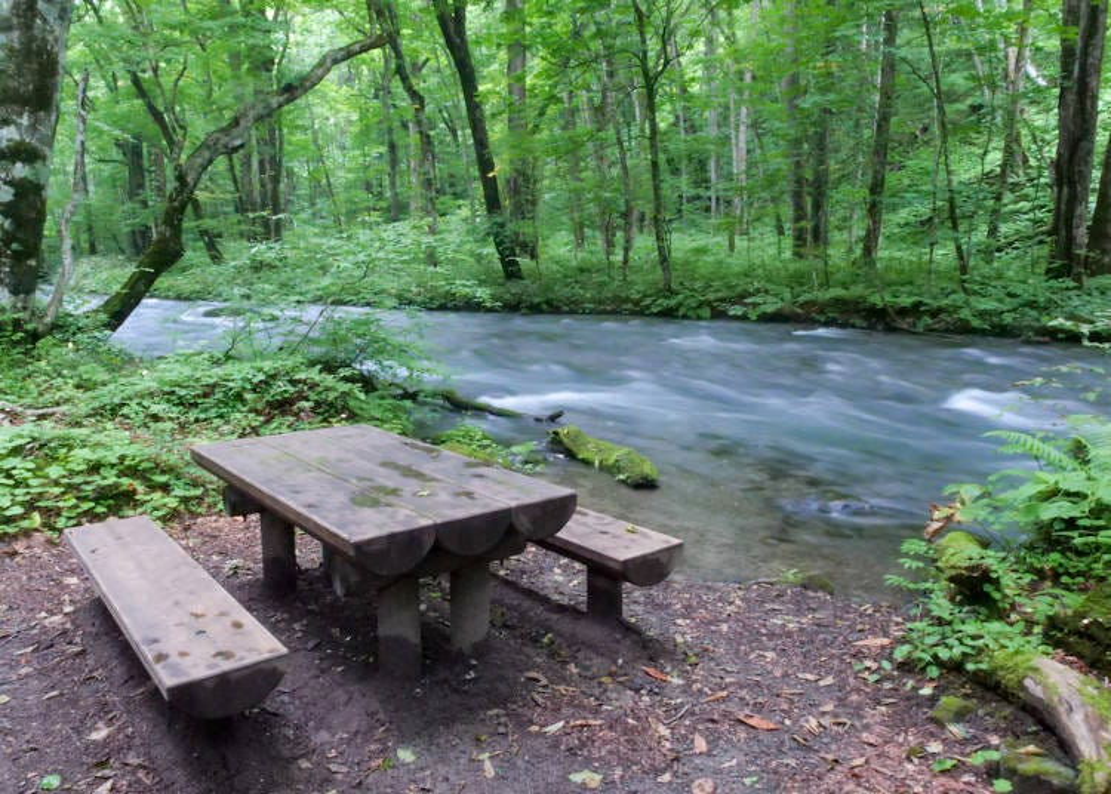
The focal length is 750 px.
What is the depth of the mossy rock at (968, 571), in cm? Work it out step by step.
Opposite edges: (955, 530), (972, 603)
Actual size ≈ 36.8 cm
Size in the image = √((972 − 955)² + (603 − 530)²) = 75 px
Distance = focal length × actual size / size in the image = 750 × 36.8 / 75 = 368.0 cm
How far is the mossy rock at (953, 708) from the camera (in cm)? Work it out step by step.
Opposite edges: (932, 710), (974, 710)
Actual size ≈ 16.1 cm
Size in the image = 974 − 932 = 42 px
Distance = focal length × actual size / size in the image = 750 × 16.1 / 42 = 287.5 cm
